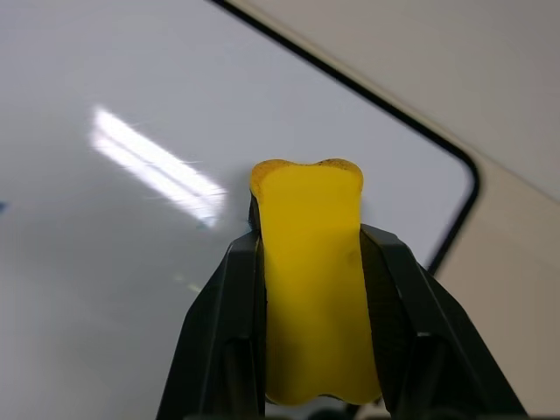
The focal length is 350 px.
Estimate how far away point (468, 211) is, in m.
0.13
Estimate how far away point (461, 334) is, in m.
0.06
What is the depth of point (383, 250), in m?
0.08
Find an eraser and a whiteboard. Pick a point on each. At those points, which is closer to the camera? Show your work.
Eraser: pixel (313, 284), depth ~ 8.9 cm
Whiteboard: pixel (131, 114), depth ~ 12.7 cm
Comparison: 8.9 < 12.7
Closer: eraser
